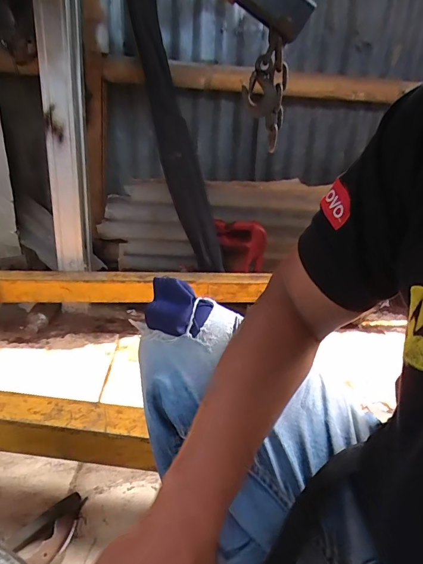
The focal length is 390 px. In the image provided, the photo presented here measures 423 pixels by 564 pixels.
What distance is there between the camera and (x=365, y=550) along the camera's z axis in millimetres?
319

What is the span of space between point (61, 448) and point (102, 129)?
0.958 meters

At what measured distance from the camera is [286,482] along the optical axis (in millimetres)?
369

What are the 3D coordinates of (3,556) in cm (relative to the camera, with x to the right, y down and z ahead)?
(-17.7, 23.3, 32.9)

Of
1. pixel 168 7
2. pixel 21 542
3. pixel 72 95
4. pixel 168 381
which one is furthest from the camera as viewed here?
pixel 168 7

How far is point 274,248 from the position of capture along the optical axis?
1.372 meters

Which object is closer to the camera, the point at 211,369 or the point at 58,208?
the point at 211,369

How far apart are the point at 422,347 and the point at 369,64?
51.00 inches

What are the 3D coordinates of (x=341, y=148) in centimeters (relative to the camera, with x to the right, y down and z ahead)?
(50.6, -51.8, 150.3)

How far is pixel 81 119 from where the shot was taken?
1.088 metres

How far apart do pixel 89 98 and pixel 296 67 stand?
666mm

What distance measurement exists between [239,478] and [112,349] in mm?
891

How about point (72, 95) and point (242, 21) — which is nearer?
point (72, 95)

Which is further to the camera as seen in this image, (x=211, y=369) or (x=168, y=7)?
(x=168, y=7)

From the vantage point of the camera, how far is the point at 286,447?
1.263ft

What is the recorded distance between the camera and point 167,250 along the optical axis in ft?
4.766

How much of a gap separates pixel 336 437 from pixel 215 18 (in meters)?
1.259

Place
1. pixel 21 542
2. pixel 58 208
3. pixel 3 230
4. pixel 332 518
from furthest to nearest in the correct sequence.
pixel 3 230 → pixel 58 208 → pixel 21 542 → pixel 332 518

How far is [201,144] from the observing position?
131.9 centimetres

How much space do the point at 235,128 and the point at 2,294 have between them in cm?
94.3

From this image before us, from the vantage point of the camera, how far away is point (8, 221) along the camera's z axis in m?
1.407

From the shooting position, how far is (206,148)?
1.353 meters

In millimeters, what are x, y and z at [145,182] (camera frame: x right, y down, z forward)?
(-215, -326, 1263)
